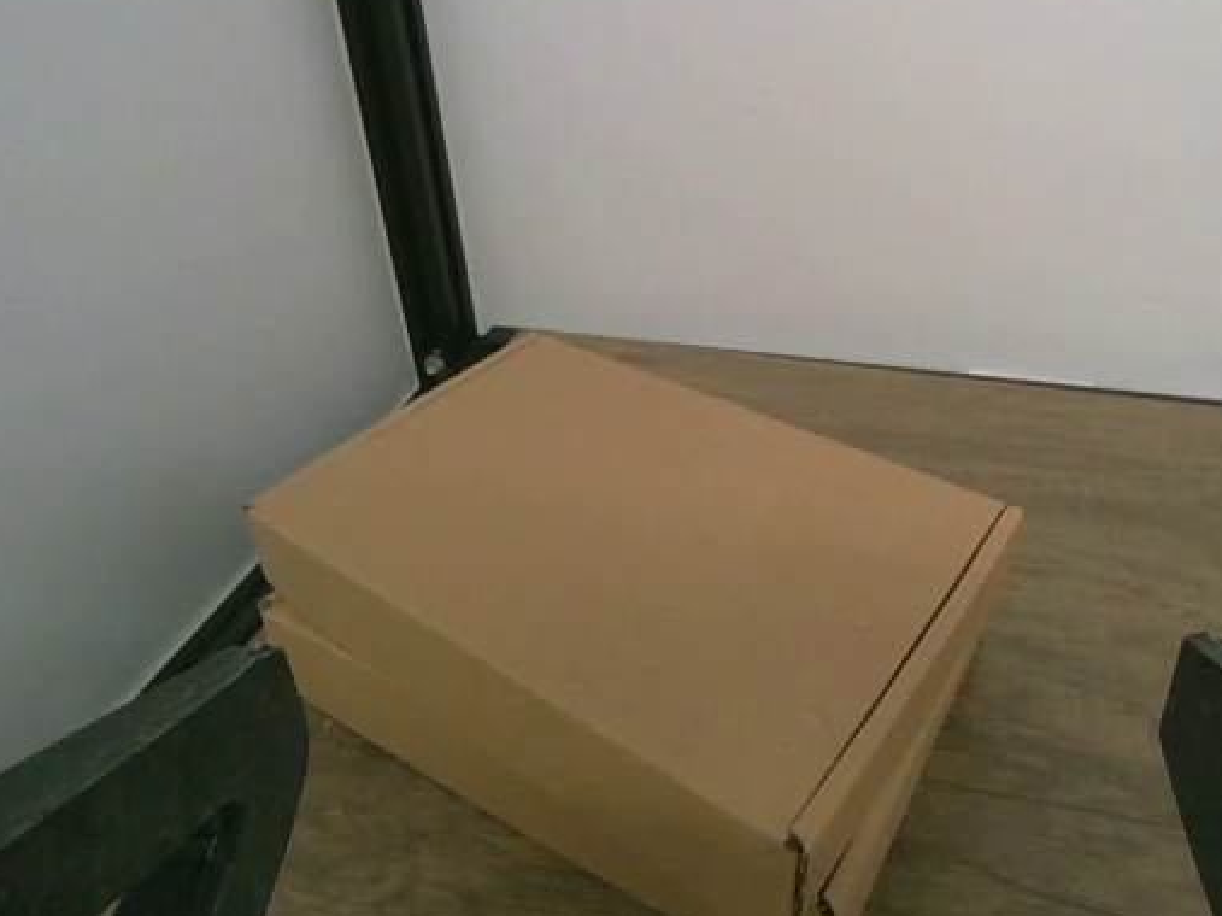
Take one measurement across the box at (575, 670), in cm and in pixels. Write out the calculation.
Real span ~ 14.9 cm
Edge pixels: (516, 824), (685, 388)
Apparent span = sqrt((685 - 516)**2 + (824 - 388)**2) = 468 px
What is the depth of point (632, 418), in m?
0.330
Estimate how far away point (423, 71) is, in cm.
48.0
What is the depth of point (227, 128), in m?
0.390
